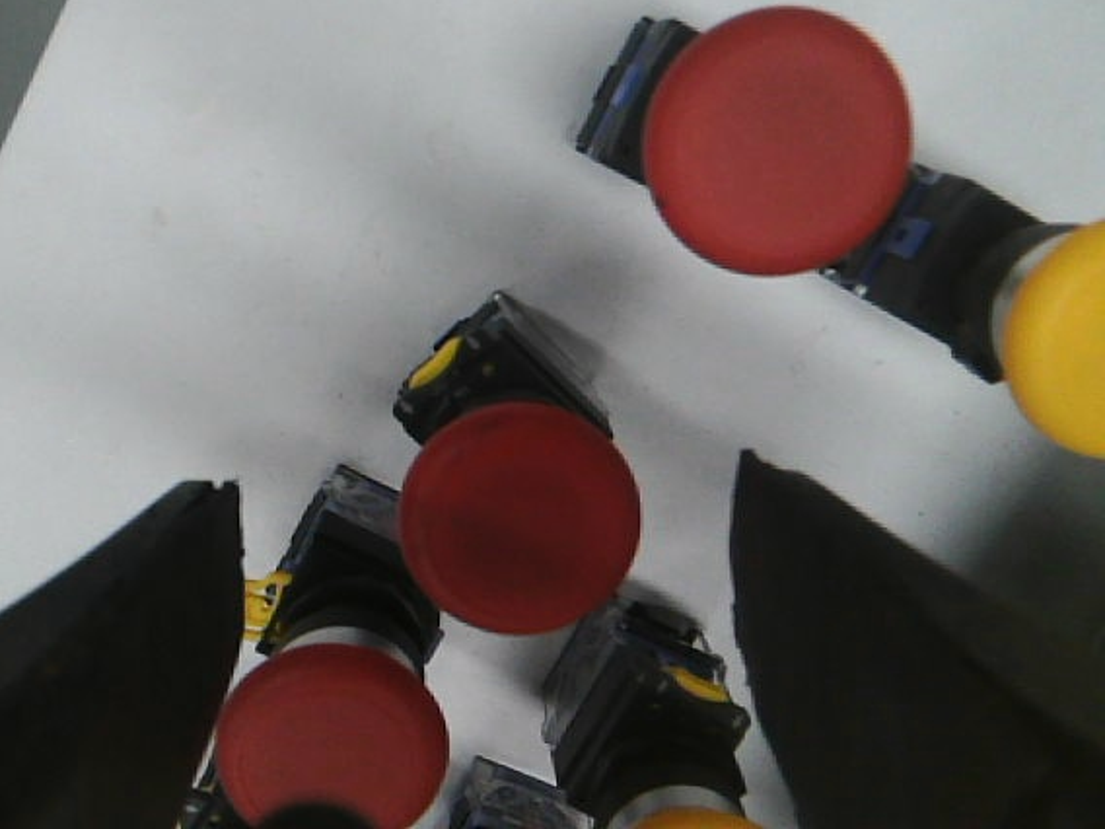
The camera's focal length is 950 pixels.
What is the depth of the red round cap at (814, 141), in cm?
13.5
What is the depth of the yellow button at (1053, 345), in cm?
14.8
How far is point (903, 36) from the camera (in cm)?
20.7
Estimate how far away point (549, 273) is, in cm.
21.7
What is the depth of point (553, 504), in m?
0.149
